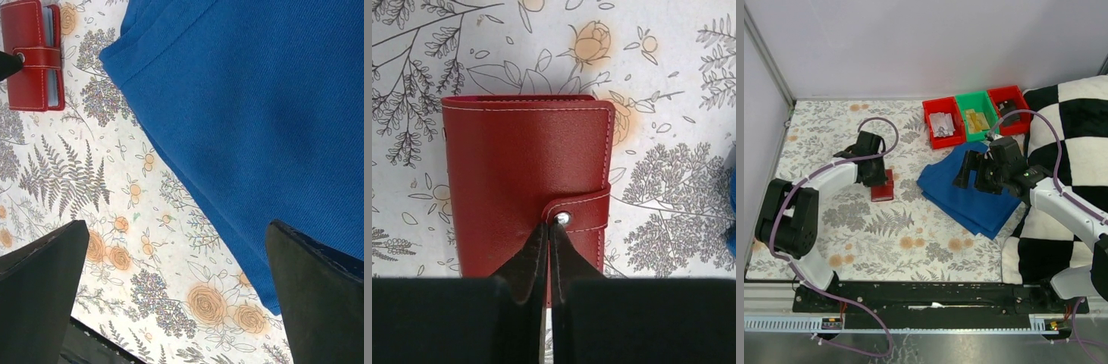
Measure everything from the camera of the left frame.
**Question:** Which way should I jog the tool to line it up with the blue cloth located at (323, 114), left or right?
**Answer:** It's right for the blue cloth located at (323, 114).

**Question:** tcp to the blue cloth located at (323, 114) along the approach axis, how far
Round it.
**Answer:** Around 0.07m to go.

